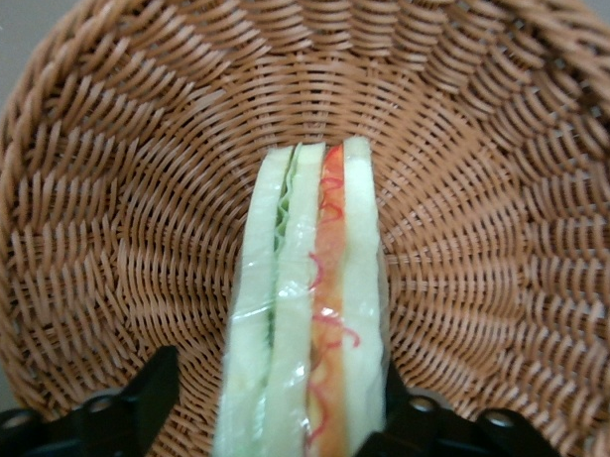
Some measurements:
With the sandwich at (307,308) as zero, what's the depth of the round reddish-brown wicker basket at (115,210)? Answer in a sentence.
The distance from the camera to the round reddish-brown wicker basket at (115,210) exceeds that to the sandwich at (307,308) by 75 mm.
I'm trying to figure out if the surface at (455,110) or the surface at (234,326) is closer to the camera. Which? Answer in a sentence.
In this photo, of the surface at (455,110) and the surface at (234,326), the one closer to the camera is the surface at (234,326).
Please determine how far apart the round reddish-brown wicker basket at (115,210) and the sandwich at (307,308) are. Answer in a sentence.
Taking depth into account, the round reddish-brown wicker basket at (115,210) and the sandwich at (307,308) are 130 mm apart.
